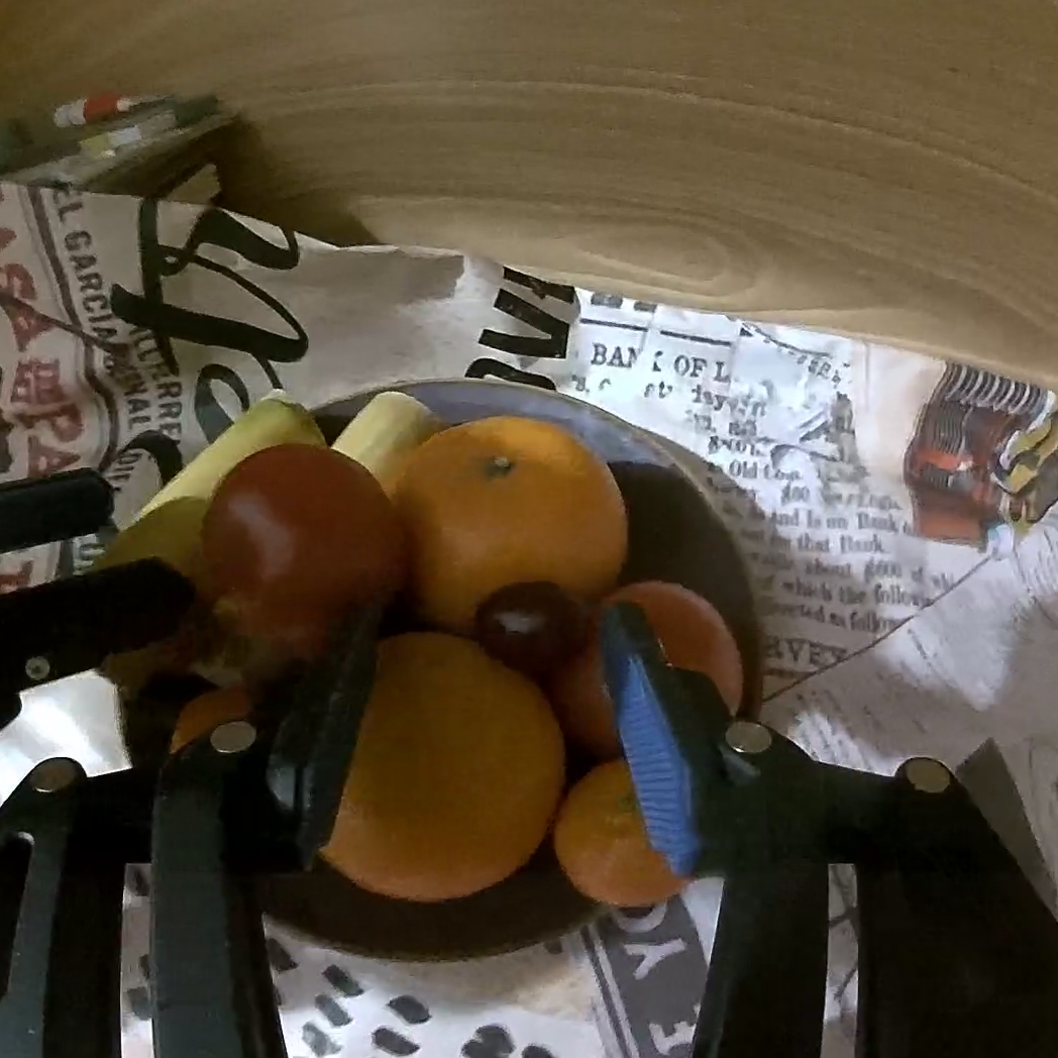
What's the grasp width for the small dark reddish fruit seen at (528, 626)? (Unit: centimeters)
2.3
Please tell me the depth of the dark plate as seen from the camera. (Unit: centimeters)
18.9
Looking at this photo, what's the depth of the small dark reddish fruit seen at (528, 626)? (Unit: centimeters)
13.1
